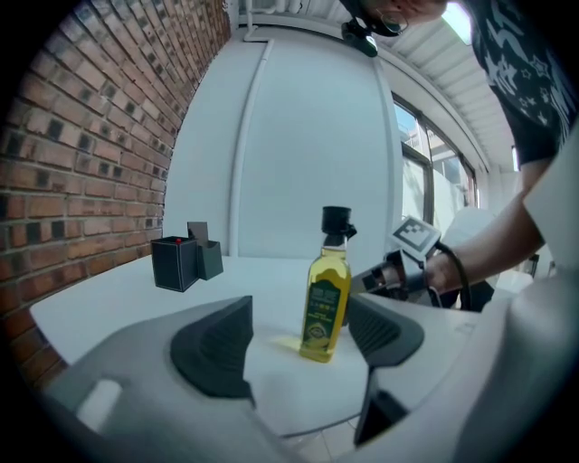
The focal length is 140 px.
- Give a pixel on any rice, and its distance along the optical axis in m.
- rice not visible
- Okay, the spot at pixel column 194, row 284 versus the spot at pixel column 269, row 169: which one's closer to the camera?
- the spot at pixel column 194, row 284
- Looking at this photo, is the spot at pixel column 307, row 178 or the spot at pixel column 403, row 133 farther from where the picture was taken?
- the spot at pixel column 403, row 133
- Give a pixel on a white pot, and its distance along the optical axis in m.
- not in the image
